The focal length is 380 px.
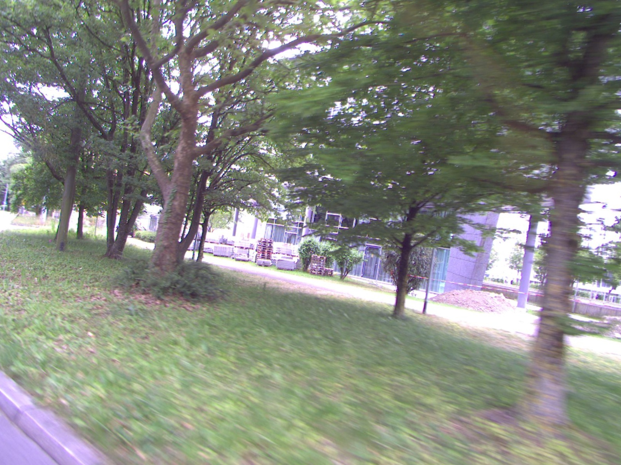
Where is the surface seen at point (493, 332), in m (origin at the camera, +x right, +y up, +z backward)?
(5.09, -2.68, -10.69)

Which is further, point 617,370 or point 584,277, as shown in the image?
point 617,370

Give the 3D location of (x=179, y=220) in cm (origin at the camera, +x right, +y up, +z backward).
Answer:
(-279, 24, -809)

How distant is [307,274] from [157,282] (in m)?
15.0

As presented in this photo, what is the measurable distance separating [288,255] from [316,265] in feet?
13.5

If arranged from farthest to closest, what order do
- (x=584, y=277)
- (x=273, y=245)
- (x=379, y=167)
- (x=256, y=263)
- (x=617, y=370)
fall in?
(x=273, y=245) > (x=256, y=263) > (x=617, y=370) > (x=379, y=167) > (x=584, y=277)

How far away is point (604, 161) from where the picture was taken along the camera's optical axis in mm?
3512

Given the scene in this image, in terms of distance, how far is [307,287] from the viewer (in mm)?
15769

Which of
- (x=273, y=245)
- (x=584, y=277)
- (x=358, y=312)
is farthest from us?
(x=273, y=245)

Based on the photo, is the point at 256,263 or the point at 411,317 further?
the point at 256,263

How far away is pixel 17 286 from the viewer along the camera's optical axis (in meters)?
6.89

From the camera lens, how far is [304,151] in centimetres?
798

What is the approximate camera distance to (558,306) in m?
3.49

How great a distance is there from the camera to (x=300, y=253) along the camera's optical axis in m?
23.0

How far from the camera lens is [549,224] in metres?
3.57

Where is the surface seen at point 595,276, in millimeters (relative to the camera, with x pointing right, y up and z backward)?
(2505, -376, -3402)

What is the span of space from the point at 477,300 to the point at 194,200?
41.9 feet

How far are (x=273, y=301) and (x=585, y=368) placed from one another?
6.49 m

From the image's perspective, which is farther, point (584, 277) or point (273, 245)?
point (273, 245)

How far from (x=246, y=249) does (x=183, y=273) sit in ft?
67.2

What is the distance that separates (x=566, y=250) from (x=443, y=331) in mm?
5876

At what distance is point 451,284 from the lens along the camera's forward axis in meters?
20.4

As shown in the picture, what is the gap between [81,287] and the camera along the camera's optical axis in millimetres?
7499
